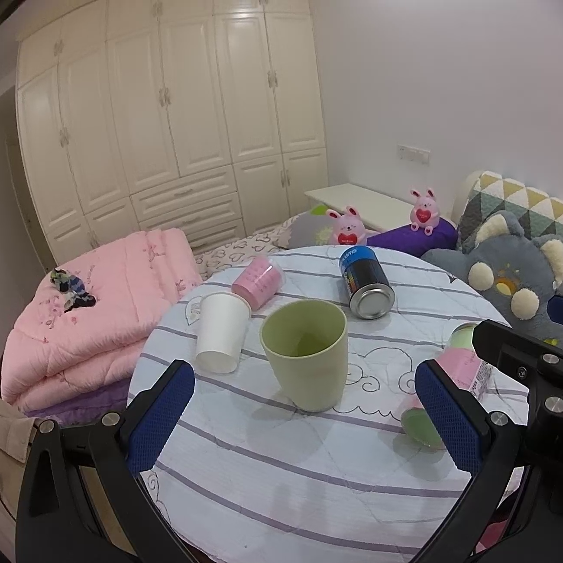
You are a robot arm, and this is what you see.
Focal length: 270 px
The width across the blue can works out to 0.055 m.
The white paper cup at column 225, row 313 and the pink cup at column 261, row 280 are 0.094 m apart.
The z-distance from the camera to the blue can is 0.345 m.
